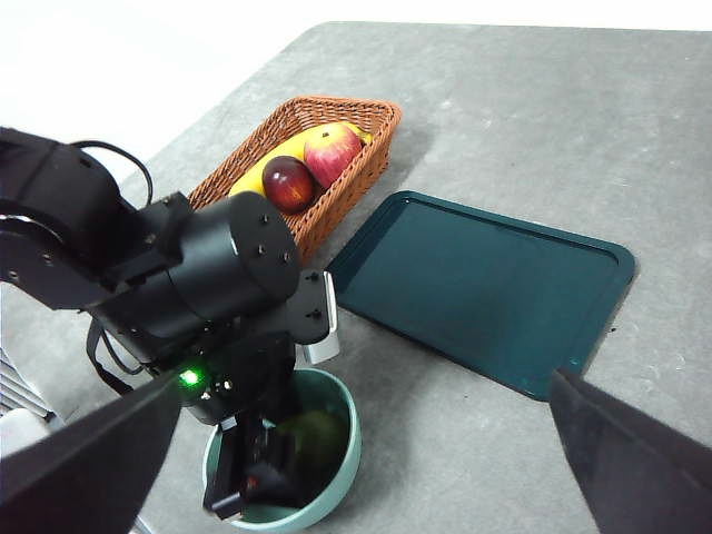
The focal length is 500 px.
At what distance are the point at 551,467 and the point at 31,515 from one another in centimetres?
34.1

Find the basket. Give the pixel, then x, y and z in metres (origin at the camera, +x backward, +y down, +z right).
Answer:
(333,211), at (-0.547, -0.059, -0.035)

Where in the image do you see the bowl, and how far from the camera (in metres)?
(344, 470), 0.323 metres

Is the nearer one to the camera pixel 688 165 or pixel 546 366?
pixel 546 366

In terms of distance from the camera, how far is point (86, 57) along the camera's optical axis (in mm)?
858

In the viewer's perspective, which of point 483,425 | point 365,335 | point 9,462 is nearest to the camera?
point 9,462

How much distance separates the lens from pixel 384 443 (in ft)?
1.29

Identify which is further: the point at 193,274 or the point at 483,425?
the point at 483,425

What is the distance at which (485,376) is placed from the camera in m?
0.40

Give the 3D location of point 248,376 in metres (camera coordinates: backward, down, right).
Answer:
(-0.287, 0.064, -0.066)

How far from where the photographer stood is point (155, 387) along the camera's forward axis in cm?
11.2

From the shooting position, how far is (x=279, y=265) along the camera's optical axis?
26.7 centimetres

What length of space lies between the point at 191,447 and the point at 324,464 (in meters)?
0.16

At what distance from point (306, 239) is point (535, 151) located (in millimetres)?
272

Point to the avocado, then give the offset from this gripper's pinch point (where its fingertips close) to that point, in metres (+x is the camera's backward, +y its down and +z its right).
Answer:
[315, 436], offset (-0.225, 0.089, -0.035)

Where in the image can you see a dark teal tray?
(478, 289)

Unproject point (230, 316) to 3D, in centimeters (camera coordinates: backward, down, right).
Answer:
(-25.9, 2.6, -6.9)

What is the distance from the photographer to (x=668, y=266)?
0.42m

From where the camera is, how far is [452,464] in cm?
36.8

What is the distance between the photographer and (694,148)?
0.49 meters

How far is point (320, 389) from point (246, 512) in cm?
9.6
